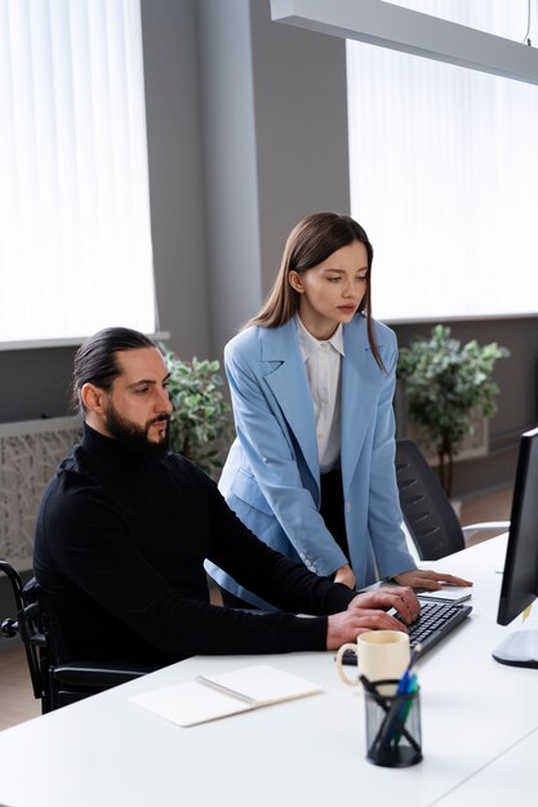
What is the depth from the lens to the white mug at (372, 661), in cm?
162.2
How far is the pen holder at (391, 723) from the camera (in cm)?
151.5
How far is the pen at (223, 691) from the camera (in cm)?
184.3
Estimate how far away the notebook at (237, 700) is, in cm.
181.7
